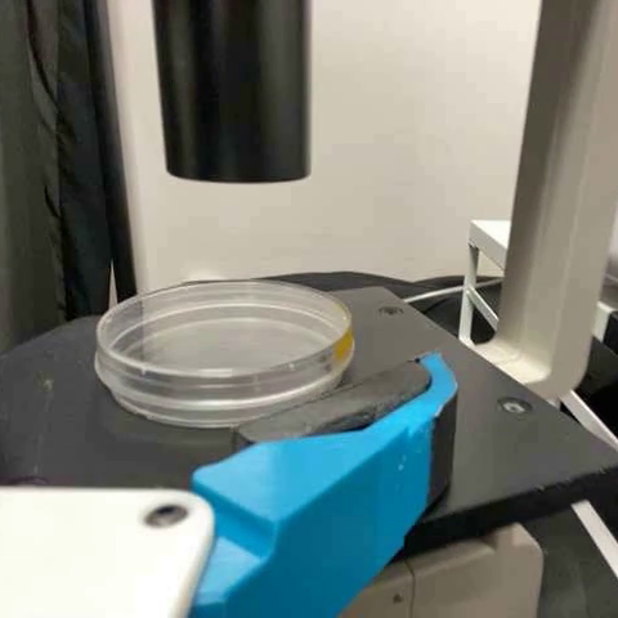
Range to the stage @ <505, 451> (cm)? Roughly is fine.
About 18 centimeters.
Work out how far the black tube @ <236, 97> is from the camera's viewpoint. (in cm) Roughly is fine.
About 16 centimeters.
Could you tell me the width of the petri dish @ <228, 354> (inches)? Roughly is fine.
About 4 inches.
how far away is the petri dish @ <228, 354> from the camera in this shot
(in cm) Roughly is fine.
About 20 centimeters.
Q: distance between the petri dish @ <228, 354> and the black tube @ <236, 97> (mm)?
About 89 millimeters.
